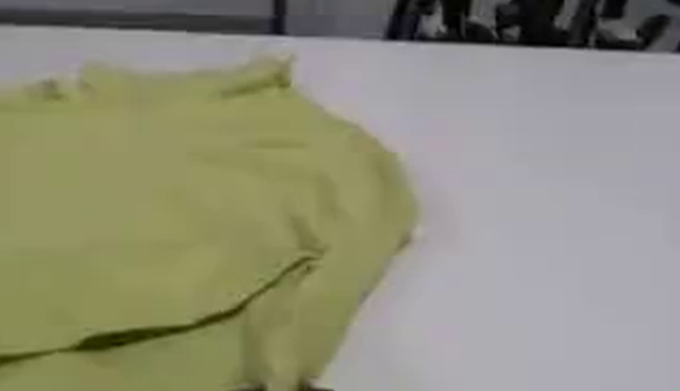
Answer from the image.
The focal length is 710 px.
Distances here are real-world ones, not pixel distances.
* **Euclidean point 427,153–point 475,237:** 4 in
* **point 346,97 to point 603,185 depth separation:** 4 in
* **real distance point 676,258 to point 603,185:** 3 in
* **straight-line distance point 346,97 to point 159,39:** 8 in
